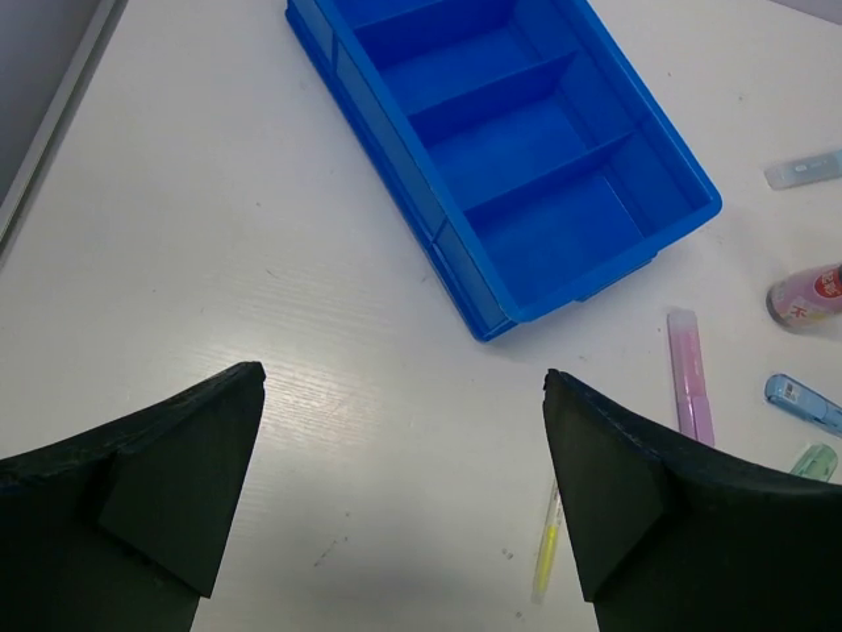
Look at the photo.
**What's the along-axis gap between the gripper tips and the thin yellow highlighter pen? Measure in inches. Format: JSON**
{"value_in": 1}

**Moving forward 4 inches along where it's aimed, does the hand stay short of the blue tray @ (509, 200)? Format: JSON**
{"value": true}

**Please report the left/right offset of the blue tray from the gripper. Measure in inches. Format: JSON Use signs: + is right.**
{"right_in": 3}

